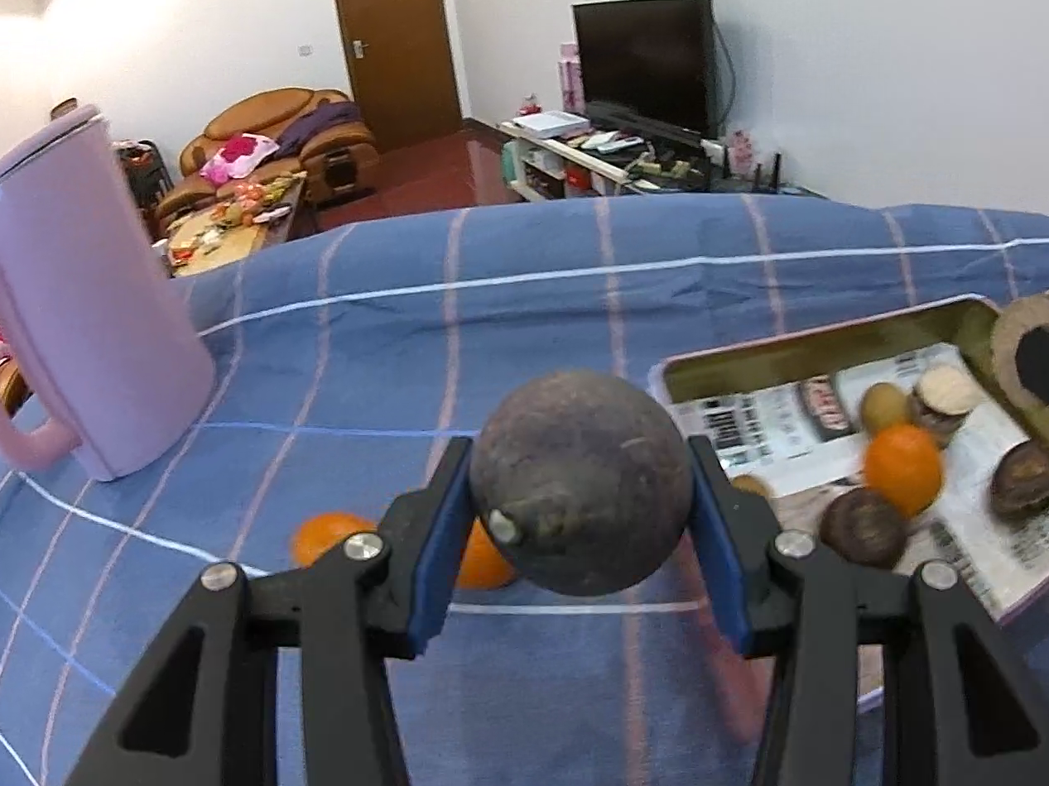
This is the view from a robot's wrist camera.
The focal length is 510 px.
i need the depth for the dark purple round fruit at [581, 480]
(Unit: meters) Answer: The depth is 0.09 m.
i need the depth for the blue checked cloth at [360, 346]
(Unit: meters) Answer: The depth is 0.29 m.
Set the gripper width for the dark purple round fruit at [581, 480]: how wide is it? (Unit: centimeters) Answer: Best guess: 4 cm.
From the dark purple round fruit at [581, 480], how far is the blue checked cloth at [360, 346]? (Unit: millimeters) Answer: It's about 243 mm.
